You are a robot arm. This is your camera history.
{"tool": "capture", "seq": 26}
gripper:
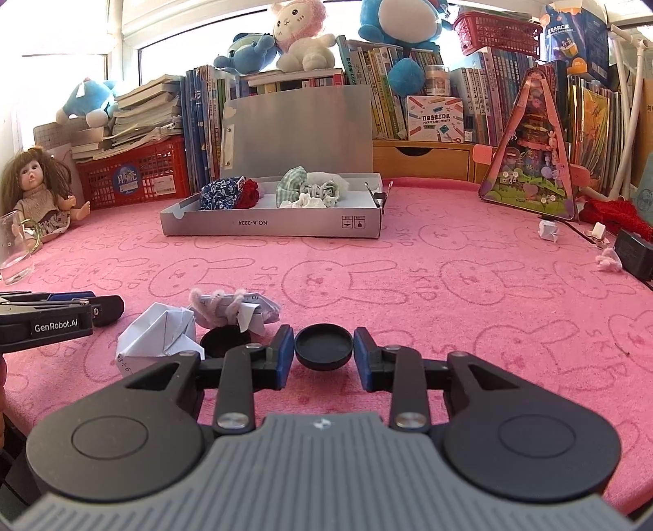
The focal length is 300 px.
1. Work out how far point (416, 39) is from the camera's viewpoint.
20.5 inches.
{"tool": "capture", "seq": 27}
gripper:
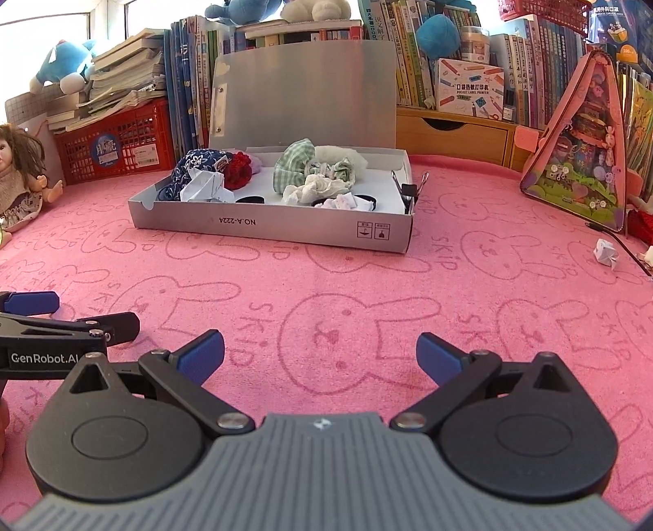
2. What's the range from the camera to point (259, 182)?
15.3 inches.
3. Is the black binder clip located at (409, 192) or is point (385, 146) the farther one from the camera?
Point (385, 146).
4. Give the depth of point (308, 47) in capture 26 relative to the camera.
21.7 inches.
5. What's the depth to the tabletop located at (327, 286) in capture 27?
8.3 inches.
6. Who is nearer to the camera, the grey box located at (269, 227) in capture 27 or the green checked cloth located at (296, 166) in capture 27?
The grey box.
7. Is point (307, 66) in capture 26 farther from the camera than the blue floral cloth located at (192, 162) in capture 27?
Yes.
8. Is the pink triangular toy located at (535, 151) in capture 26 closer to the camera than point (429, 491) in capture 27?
No.
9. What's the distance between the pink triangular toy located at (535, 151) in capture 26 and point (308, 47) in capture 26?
19.8 inches.
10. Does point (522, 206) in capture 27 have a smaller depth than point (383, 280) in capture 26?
No.
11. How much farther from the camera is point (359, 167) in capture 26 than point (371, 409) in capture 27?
16.2 inches.
